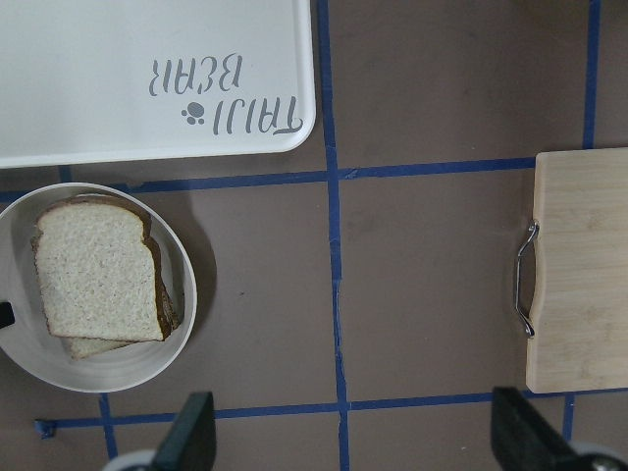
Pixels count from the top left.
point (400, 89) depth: 410 millimeters
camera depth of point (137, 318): 427 millimeters
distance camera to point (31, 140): 411 millimeters
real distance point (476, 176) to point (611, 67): 152 millimeters
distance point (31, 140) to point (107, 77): 91 millimeters
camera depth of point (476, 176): 427 millimeters
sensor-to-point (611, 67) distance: 408 millimeters
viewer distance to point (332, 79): 407 millimeters
